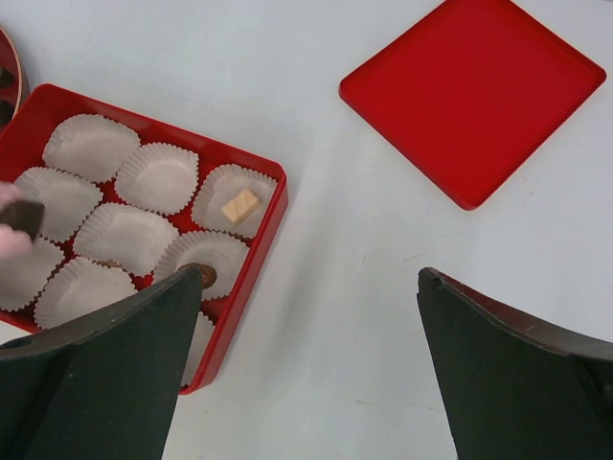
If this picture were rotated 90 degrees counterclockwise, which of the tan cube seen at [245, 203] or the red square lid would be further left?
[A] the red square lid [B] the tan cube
[A] the red square lid

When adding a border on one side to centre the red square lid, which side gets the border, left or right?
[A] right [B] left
[A] right

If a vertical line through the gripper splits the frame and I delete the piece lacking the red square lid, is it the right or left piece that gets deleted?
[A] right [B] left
[B] left

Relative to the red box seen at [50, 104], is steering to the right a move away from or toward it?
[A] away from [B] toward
[A] away from

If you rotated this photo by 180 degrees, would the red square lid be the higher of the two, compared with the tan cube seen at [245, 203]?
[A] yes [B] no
[B] no

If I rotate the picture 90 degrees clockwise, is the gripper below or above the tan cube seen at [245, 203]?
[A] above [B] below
[B] below

